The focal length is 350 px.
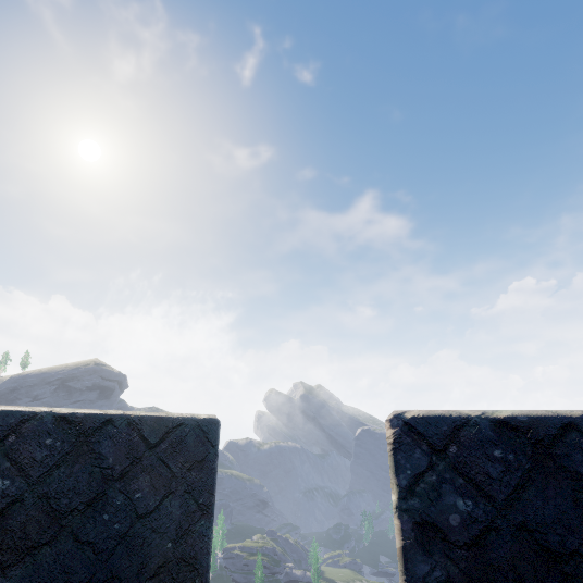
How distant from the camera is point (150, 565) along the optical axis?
176cm

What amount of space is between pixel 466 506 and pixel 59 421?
77.9 inches

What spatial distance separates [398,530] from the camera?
144cm

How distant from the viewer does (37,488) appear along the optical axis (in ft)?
5.37

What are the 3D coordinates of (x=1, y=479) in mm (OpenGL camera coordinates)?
(-1408, -923, -1581)

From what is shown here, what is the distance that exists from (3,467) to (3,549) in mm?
359

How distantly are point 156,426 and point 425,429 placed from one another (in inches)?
58.4

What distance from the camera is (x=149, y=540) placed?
1796 mm

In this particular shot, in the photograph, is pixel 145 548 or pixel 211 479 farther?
pixel 211 479

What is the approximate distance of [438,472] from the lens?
1.46 meters

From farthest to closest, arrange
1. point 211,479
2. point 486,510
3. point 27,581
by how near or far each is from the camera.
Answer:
point 211,479, point 27,581, point 486,510

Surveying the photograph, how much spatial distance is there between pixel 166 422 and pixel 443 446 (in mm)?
1507

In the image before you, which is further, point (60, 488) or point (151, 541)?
point (151, 541)

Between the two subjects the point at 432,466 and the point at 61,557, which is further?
the point at 61,557

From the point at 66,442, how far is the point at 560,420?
231 centimetres

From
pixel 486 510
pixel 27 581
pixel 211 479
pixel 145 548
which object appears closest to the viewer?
pixel 486 510

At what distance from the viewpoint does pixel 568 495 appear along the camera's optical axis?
1337 millimetres

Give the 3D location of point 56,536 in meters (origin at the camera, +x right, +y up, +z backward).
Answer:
(-1.16, -1.22, -1.61)

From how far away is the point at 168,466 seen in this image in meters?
1.96

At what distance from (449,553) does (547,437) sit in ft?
1.95

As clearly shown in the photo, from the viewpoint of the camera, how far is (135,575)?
1.71m

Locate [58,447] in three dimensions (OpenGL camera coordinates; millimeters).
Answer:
(-1228, -834, -1732)

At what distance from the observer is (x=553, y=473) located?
137 cm
